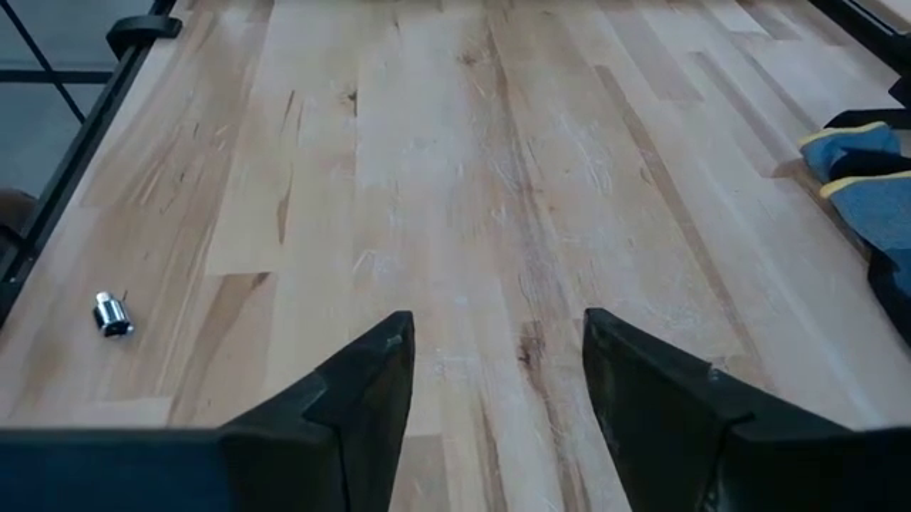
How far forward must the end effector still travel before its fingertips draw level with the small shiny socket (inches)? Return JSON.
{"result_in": 4.7}

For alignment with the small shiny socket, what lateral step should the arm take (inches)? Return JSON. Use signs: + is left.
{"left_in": 7.6}

